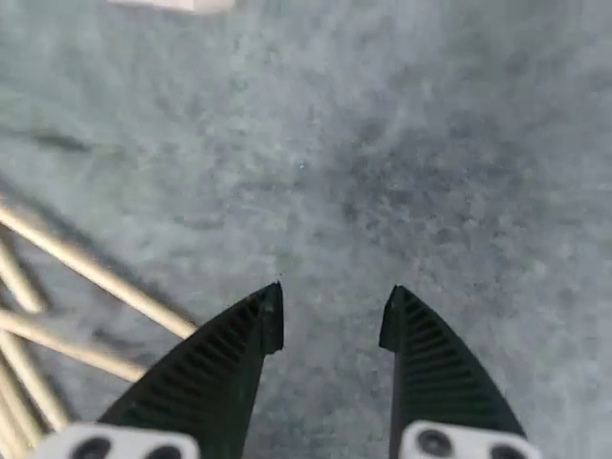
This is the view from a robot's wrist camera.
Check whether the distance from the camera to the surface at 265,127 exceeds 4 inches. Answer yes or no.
Yes
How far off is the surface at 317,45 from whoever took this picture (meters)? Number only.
0.156
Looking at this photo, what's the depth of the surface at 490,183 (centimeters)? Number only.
16.7
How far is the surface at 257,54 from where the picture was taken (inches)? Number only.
6.1
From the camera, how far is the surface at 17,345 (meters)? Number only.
0.170
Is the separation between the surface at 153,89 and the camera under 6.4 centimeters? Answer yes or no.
No
